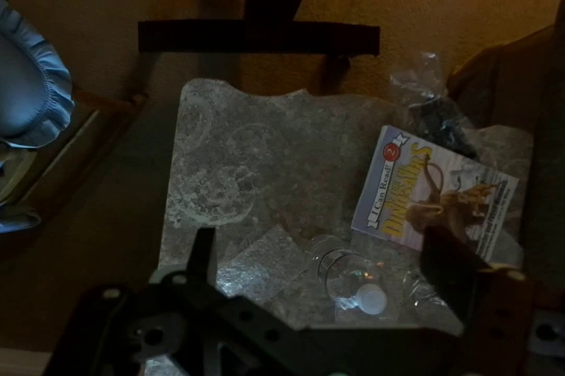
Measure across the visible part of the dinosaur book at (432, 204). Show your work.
True span ≈ 14.9 cm
Edges: (418, 250), (450, 151)
Apparent span = sqrt((450 - 418)^2 + (250 - 151)^2) = 104 px
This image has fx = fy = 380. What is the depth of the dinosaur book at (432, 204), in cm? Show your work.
Distance = focal length * true span / apparent span = 380 * 14.9 / 104 = 54.4 cm
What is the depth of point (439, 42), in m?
1.135
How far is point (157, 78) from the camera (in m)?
1.090
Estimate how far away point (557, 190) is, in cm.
53.5
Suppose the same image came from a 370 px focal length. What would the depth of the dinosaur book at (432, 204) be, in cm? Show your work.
Distance = focal length * true span / apparent span = 370 * 14.9 / 104 = 53.0 cm
